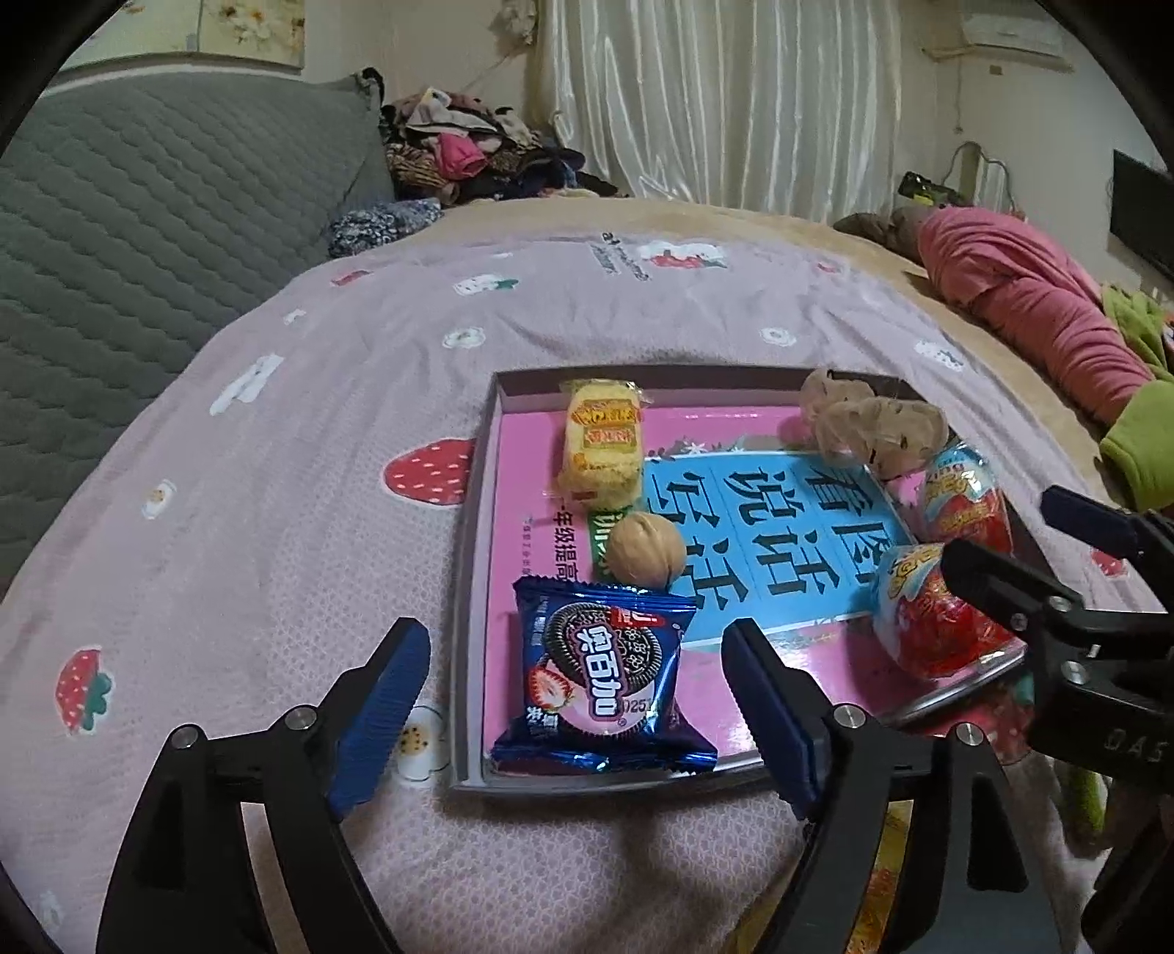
Q: The walnut seen at (646, 561) width?
A: about 3.4 centimeters
Q: What would you say the width of the yellow wafer packet seen at (602, 443) is?
A: about 3.9 centimeters
Q: Please determine how far apart the walnut seen at (646, 561) and the blue Oreo packet seen at (602, 682) are.
A: about 5.5 centimeters
Q: Out of the blue Oreo packet seen at (602, 682) and the walnut seen at (646, 561), which one is the farther away?
A: the walnut
Q: How distant is the yellow wafer packet seen at (602, 443) from the shallow tray seen at (469, 587)?
A: about 9.8 centimeters
Q: Farther one, the shallow tray seen at (469, 587) or the yellow wafer packet seen at (602, 443)?
A: the yellow wafer packet
